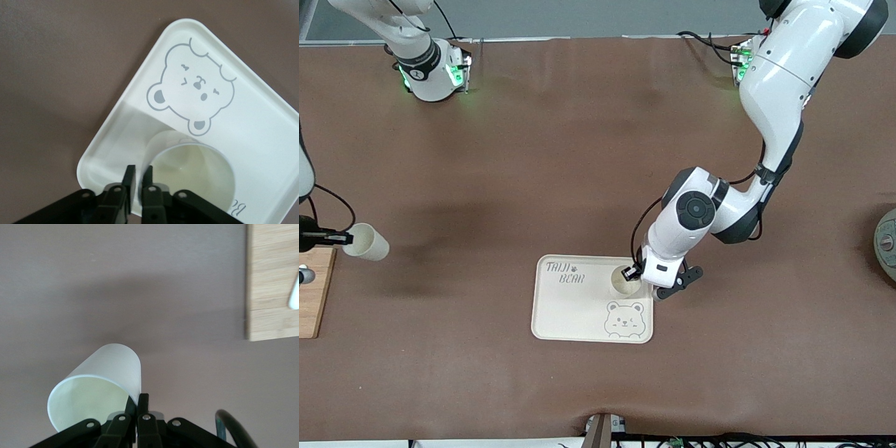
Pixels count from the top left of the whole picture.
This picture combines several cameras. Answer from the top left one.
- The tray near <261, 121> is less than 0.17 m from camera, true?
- no
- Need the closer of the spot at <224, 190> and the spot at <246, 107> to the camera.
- The spot at <224, 190>, it seems.
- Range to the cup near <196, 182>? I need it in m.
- 0.197 m, roughly.
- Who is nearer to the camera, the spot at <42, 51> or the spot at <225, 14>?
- That would be the spot at <42, 51>.
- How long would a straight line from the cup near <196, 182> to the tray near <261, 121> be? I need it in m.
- Close to 0.129 m.
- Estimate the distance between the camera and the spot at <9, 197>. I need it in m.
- Around 0.190 m.
